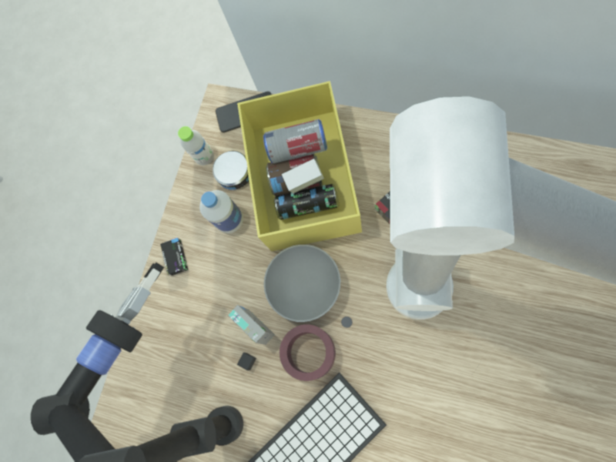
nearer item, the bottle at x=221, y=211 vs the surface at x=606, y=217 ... The surface at x=606, y=217.
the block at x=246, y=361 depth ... 94.0 cm.
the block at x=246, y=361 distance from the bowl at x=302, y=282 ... 19.4 cm.
